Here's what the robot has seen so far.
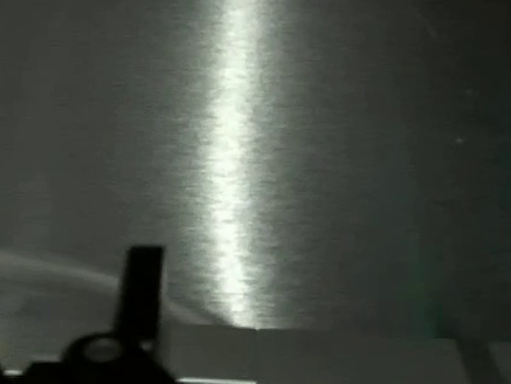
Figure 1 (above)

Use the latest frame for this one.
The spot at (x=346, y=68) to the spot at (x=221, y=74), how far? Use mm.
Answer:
60 mm
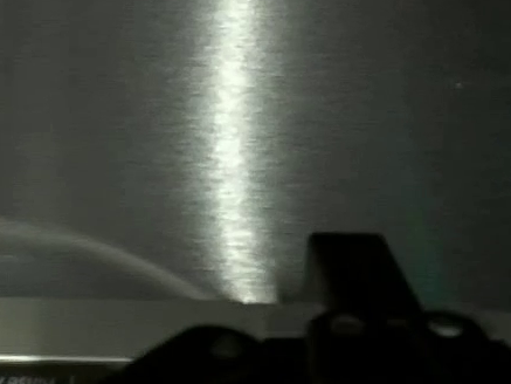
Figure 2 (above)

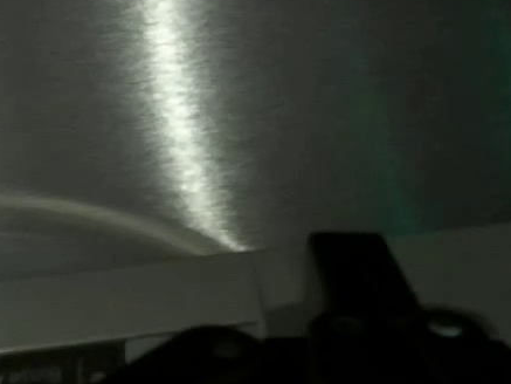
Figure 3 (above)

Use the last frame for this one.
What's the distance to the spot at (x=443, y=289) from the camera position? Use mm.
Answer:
182 mm
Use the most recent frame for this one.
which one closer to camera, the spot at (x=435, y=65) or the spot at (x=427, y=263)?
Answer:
The spot at (x=427, y=263)
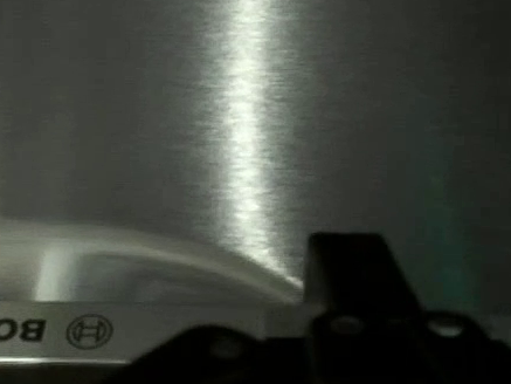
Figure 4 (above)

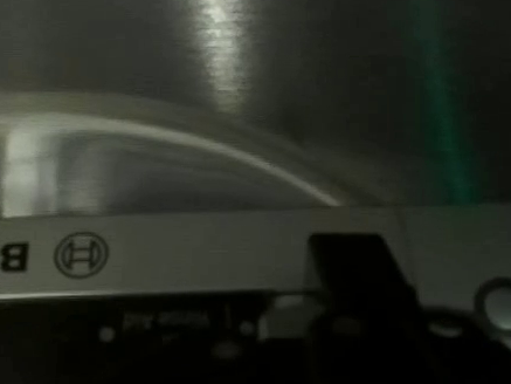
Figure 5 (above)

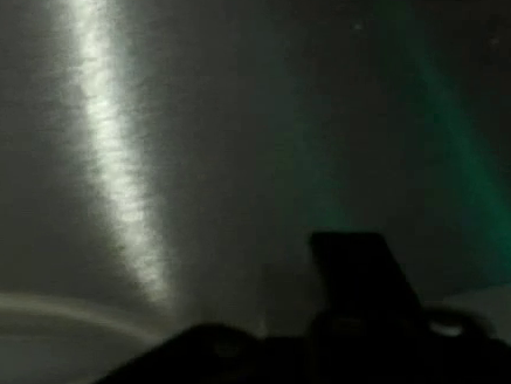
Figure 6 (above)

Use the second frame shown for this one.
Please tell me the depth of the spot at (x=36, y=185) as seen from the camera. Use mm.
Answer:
274 mm
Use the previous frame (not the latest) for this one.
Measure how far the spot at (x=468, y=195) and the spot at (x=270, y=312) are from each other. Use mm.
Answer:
68 mm
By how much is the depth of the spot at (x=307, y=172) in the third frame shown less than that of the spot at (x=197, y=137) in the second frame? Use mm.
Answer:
67 mm
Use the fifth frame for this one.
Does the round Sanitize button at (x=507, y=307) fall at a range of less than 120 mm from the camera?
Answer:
No
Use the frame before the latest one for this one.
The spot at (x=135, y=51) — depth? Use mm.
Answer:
241 mm
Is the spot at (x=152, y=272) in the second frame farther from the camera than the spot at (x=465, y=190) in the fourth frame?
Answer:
No
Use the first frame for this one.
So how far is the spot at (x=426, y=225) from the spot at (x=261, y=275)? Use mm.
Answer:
65 mm
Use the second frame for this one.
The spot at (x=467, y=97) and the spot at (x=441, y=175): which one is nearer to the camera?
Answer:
The spot at (x=441, y=175)
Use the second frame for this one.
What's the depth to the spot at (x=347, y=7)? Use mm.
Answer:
398 mm
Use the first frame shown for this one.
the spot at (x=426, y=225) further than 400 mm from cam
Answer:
No
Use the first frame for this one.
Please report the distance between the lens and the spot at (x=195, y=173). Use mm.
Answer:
316 mm
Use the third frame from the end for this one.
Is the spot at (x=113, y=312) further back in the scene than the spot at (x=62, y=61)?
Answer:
No
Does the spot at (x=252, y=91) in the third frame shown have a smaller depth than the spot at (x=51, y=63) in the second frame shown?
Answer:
Yes
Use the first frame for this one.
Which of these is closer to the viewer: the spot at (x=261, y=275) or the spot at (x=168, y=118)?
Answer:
The spot at (x=261, y=275)
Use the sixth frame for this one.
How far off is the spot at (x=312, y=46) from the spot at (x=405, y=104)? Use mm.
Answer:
47 mm
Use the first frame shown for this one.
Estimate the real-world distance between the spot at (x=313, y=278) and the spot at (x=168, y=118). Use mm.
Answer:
124 mm
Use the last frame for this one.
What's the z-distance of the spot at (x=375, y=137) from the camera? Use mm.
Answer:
273 mm
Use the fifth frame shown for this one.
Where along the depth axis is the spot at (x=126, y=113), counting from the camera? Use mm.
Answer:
227 mm
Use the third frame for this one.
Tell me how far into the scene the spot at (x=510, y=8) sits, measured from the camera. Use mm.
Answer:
296 mm
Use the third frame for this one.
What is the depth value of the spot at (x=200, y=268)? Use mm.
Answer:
185 mm
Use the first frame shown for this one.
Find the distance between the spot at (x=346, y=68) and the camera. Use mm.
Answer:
414 mm
